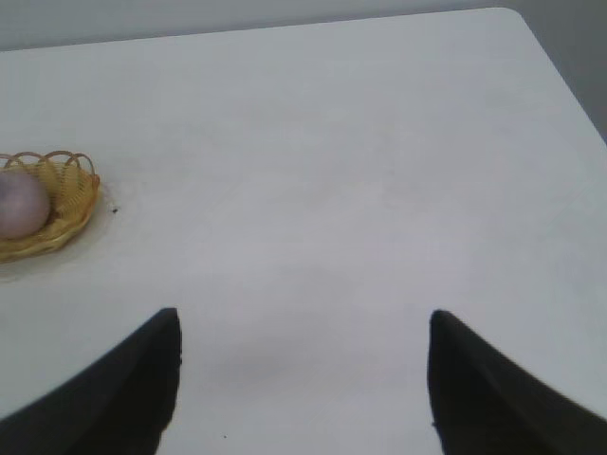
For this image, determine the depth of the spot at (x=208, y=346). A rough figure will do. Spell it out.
fourteen inches
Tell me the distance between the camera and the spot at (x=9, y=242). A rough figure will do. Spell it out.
sixteen inches
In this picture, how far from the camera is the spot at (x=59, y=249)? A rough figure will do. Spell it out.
seventeen inches
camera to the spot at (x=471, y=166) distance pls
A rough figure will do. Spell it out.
eighteen inches
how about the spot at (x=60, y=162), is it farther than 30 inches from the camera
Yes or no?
no
